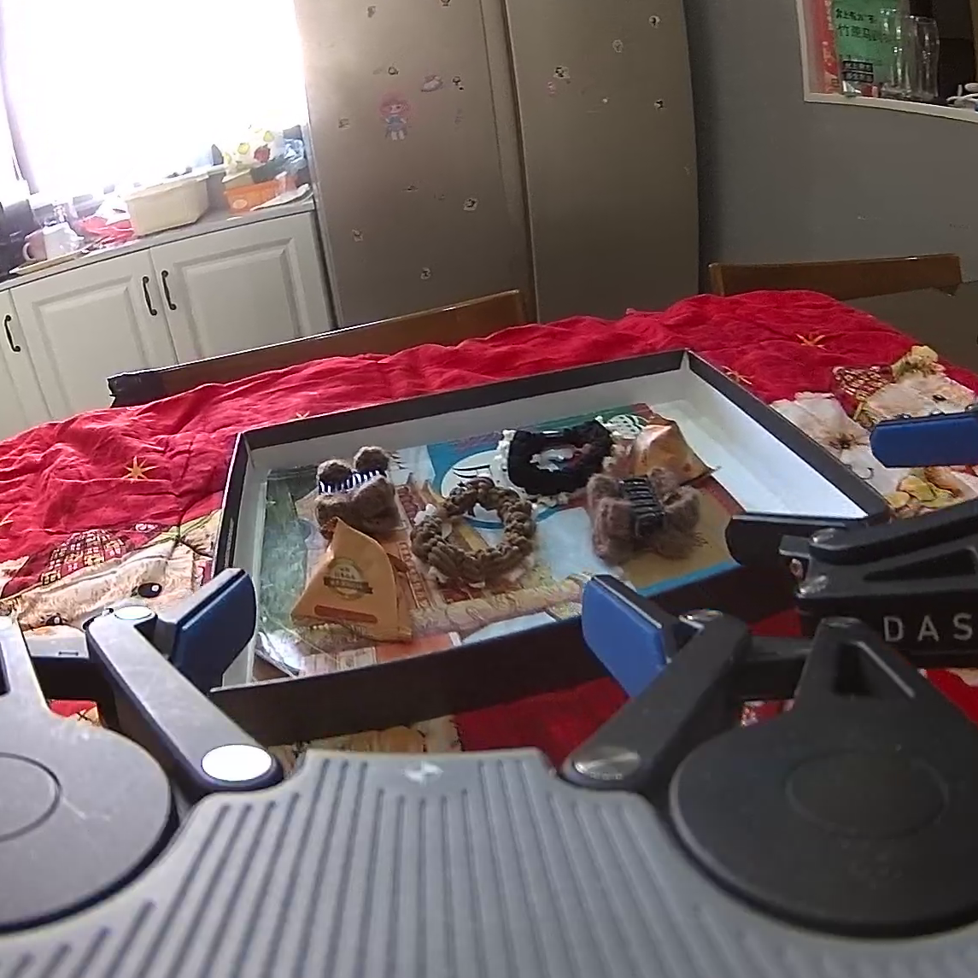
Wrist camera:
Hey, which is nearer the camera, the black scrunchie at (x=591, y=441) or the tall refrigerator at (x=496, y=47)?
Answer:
The black scrunchie
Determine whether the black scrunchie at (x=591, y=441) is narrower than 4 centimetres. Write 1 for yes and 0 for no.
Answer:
0
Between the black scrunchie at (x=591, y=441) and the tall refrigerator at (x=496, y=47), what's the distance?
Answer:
45.4 inches
